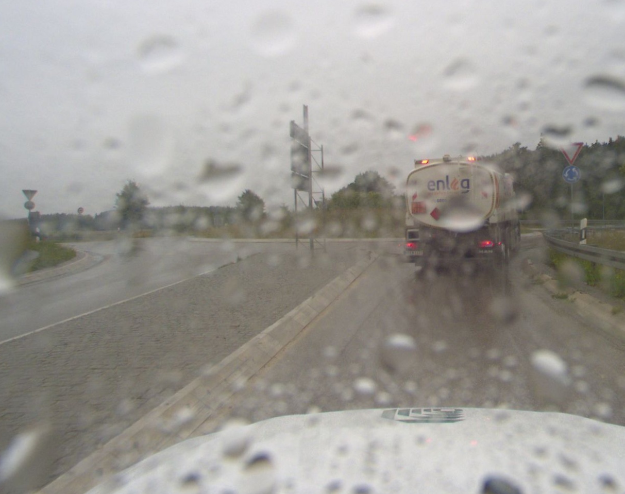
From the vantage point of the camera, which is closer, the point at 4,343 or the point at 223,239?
the point at 4,343

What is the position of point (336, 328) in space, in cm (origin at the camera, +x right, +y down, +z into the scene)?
(39, 110, 709)

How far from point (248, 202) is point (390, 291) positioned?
170 feet

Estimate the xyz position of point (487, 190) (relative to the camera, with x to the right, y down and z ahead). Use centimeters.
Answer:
(441, -140, 1194)

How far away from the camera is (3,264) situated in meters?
15.3

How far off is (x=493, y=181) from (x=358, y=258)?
3.98m

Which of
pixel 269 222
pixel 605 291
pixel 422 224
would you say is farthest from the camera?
pixel 269 222

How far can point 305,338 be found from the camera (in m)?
6.60

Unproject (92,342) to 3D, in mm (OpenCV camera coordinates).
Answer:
(-2396, 1043, 6386)

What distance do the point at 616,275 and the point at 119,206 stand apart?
55.0 m

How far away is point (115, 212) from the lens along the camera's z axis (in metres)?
57.1

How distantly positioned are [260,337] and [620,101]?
47.3 ft

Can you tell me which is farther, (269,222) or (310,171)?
(269,222)

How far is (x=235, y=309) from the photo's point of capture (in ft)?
25.8

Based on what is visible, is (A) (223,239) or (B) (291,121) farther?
(A) (223,239)

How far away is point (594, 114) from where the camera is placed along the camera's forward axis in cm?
1485

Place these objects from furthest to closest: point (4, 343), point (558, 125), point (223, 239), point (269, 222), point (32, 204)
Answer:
point (32, 204) > point (269, 222) > point (223, 239) > point (558, 125) > point (4, 343)

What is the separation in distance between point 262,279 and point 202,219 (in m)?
53.1

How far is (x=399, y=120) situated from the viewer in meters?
12.6

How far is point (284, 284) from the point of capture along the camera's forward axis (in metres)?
10.5

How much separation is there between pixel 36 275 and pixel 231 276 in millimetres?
6867

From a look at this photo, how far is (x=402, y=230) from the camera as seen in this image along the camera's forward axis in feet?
42.0

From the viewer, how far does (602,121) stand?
14.8 m
